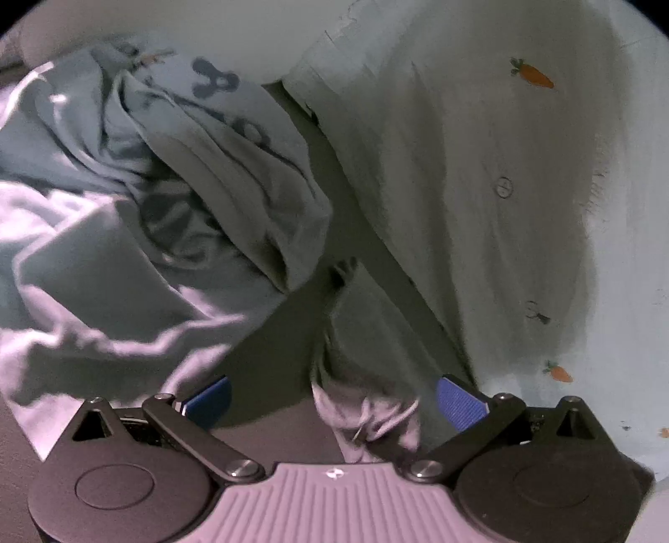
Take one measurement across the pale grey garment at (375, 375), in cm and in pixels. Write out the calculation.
True span ≈ 18.5 cm
Endpoints: (348, 260), (390, 440)
Span in pixels = sqrt((390 - 348)^2 + (440 - 260)^2) = 185 px
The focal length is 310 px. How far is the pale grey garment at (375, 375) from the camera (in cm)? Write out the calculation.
Depth = focal length * true span / span in pixels = 310 * 18.5 / 185 = 31.0 cm
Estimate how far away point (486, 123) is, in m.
0.340
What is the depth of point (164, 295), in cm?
14.3
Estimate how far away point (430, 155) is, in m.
0.378
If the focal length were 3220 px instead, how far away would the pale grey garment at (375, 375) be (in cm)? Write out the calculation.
Depth = focal length * true span / span in pixels = 3220 * 18.5 / 185 = 322.0 cm
